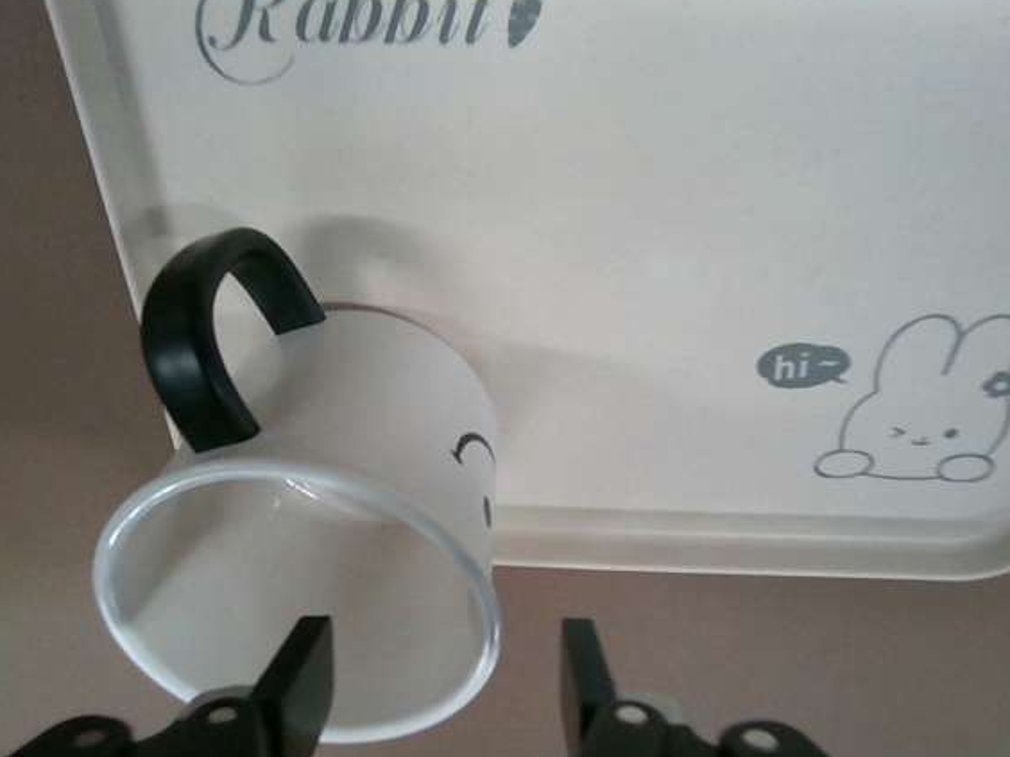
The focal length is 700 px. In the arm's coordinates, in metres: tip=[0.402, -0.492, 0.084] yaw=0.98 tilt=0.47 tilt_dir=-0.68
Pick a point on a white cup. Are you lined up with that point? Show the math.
White cup: pixel (312, 568)
Where the gripper would land: (451, 608)
Gap right in the picture ≈ -0.046 m
Gap up in the picture ≈ -0.014 m (measured in the arm's xy plane; from this camera angle, the point appears above the landing spot)
Picture right, in the arm's axes = (cos(yaw), sin(yaw)) = (cos(0.98), sin(0.98)) = (0.557, 0.830)
Picture up, in the arm's axes = (-sin(yaw), cos(yaw)) = (-0.830, 0.557)
Move = gap right × picture right + gap up × picture up = -0.046 × (0.557, 0.830) + (-0.014) × (-0.830, 0.557) = (-0.014, -0.046) m
New position = tip + move = (0.402, -0.492) + (-0.014, -0.046) = (0.388, -0.538) m
Length of the move = √((-0.014)² + (-0.046)²) = 0.048 m
Lined up (within 0.02 m)? 0.048 ≥ 0.02, so no
